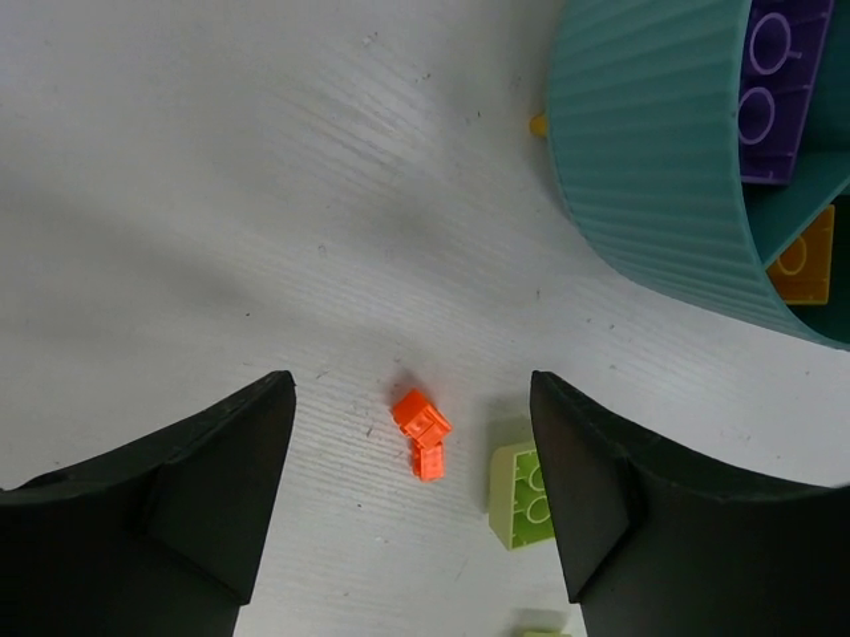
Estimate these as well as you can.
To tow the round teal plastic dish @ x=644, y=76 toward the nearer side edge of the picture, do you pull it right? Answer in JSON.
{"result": "yes"}

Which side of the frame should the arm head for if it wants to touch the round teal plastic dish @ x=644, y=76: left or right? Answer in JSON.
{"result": "right"}

